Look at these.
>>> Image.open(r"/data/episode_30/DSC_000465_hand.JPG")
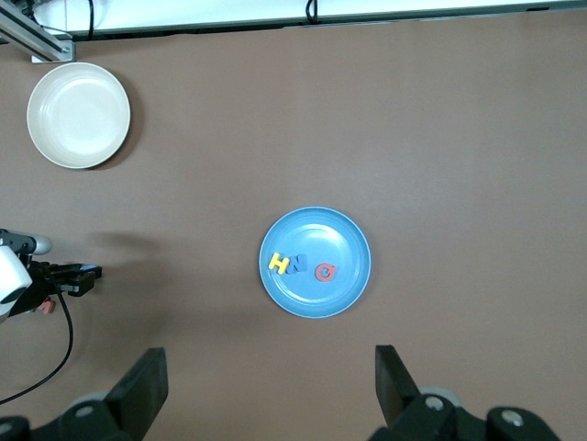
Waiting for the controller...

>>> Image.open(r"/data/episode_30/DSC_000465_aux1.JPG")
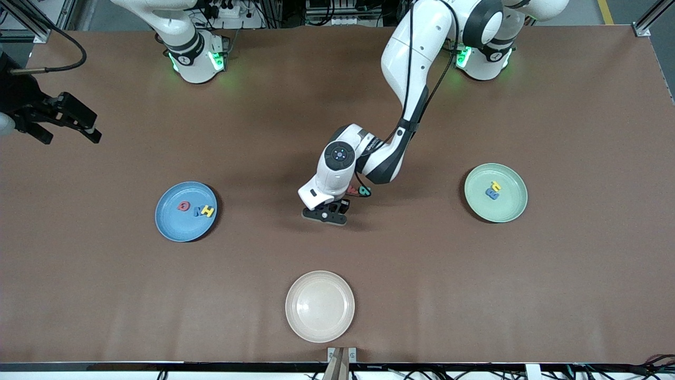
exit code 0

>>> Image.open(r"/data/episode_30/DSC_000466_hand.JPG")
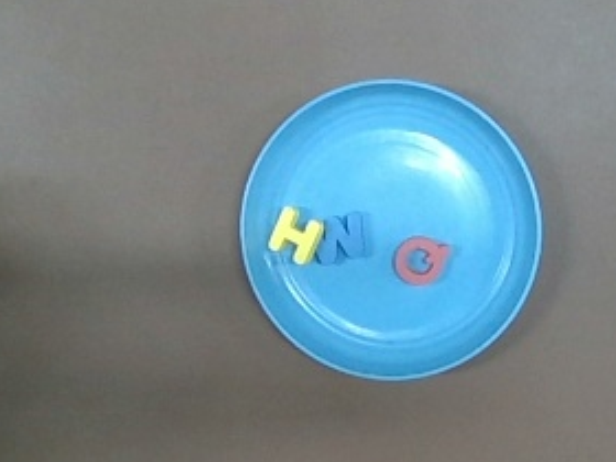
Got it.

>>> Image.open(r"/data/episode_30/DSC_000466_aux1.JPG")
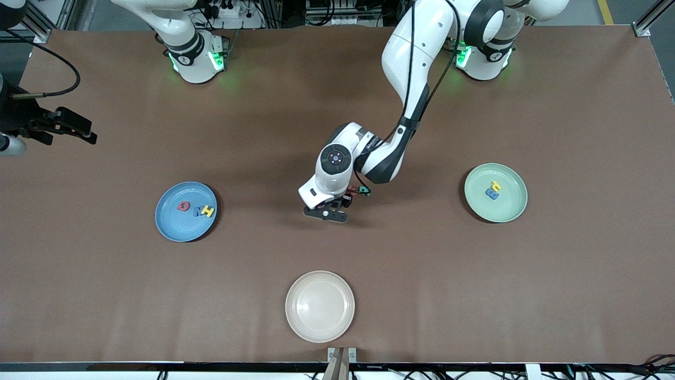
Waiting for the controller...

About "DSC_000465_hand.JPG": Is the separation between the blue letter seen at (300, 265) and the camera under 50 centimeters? no
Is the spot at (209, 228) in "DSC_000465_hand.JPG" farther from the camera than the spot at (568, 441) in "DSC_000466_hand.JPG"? yes
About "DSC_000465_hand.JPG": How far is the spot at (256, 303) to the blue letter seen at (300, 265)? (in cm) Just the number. 11.0
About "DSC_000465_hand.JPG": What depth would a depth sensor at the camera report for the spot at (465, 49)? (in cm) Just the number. 64.2
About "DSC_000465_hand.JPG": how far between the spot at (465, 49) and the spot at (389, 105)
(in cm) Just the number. 17.1
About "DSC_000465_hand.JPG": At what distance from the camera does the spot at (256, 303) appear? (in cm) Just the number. 65.9
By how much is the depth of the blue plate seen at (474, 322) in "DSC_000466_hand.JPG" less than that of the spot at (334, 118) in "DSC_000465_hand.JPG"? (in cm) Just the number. 9.0
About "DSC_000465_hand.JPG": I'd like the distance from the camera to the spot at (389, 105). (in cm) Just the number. 64.9
